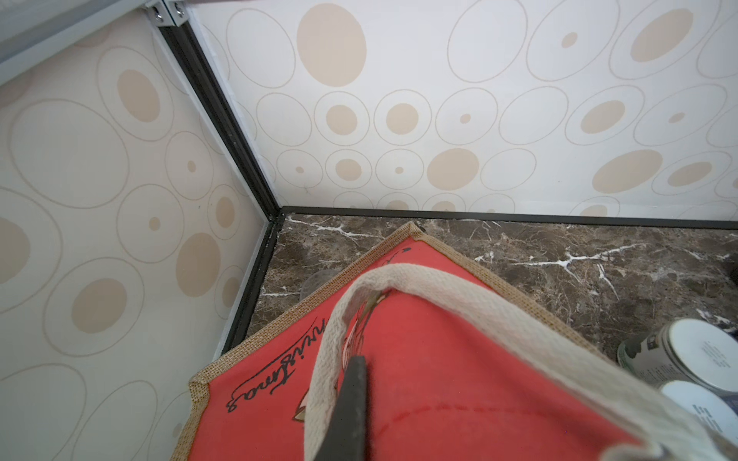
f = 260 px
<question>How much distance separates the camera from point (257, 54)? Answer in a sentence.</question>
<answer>The estimated depth of point (257, 54) from the camera is 404 millimeters.</answer>
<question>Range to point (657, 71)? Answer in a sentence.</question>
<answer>The estimated depth of point (657, 71) from the camera is 375 millimeters.</answer>
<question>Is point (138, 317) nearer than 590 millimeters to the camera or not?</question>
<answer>Yes</answer>
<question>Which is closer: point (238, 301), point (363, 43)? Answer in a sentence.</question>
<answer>Weighing point (238, 301) against point (363, 43) for camera distance, the nearer is point (363, 43).</answer>
